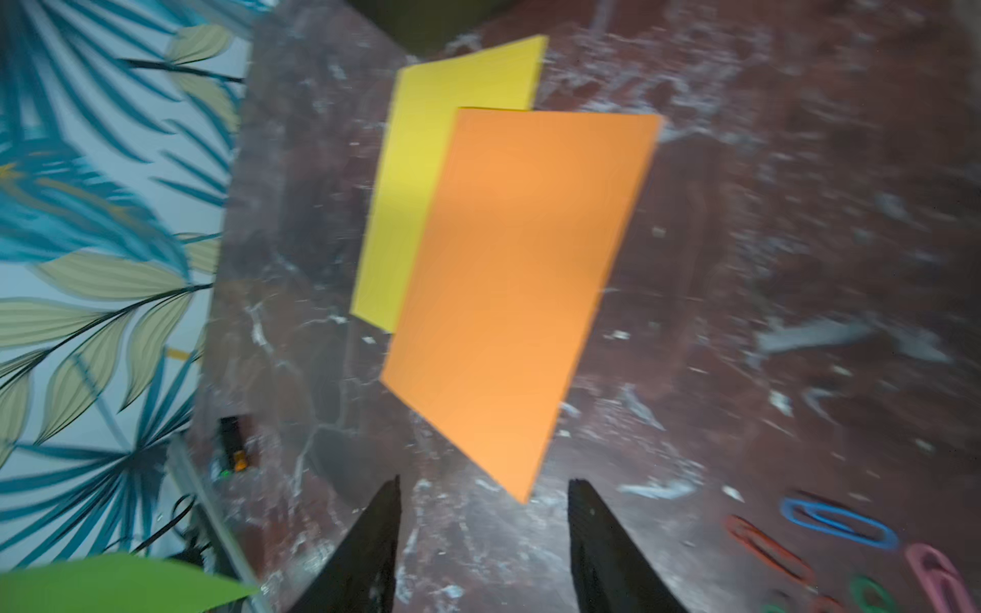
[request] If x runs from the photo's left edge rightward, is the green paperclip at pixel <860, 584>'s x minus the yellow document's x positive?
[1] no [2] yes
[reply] [2] yes
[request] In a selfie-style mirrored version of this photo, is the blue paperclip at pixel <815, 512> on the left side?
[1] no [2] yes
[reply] [2] yes
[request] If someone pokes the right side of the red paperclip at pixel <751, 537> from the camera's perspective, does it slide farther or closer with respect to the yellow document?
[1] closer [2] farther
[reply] [1] closer
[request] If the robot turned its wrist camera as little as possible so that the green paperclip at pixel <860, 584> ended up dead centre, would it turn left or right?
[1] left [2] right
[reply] [2] right
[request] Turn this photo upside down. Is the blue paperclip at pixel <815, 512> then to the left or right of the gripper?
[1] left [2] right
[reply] [1] left
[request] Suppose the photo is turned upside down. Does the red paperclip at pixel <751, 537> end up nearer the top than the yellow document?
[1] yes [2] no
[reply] [1] yes
